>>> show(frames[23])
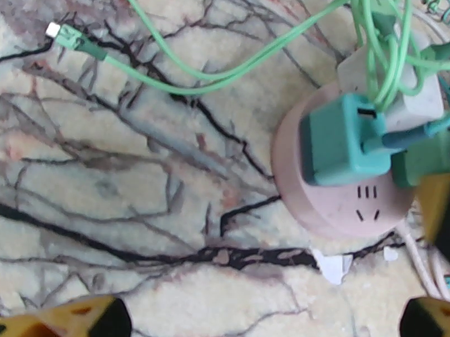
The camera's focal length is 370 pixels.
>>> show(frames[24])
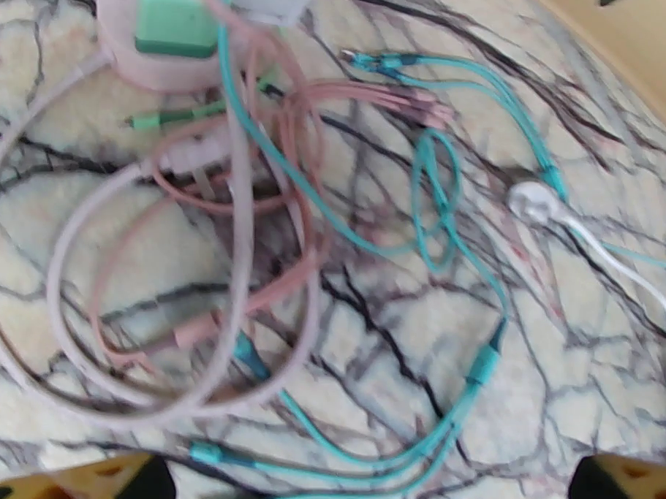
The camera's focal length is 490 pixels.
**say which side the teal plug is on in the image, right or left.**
left

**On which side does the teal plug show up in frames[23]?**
right

